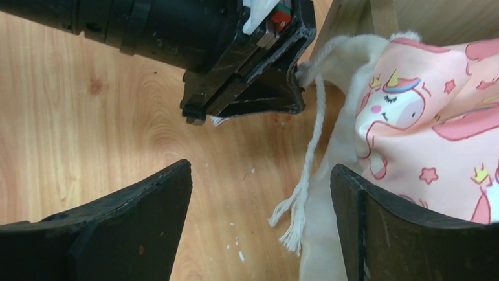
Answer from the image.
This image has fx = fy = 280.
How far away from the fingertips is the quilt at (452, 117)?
The fingertips are 9.3 centimetres from the quilt at (452, 117).
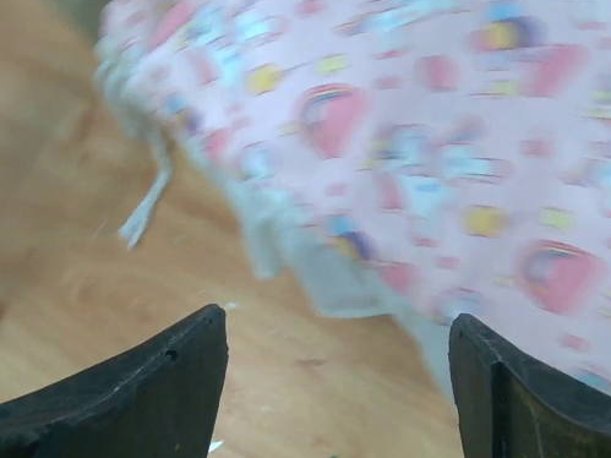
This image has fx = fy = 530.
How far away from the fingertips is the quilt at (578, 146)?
The fingertips are 15.1 centimetres from the quilt at (578, 146).
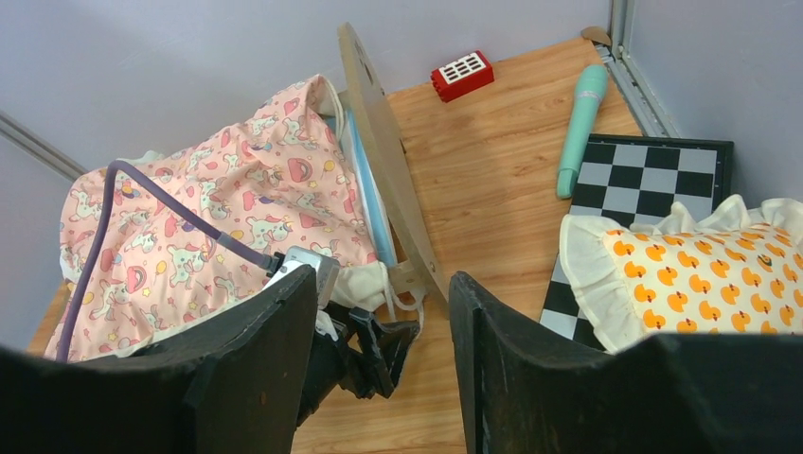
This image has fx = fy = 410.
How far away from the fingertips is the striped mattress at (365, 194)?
The fingertips are 40.1 centimetres from the striped mattress at (365, 194).
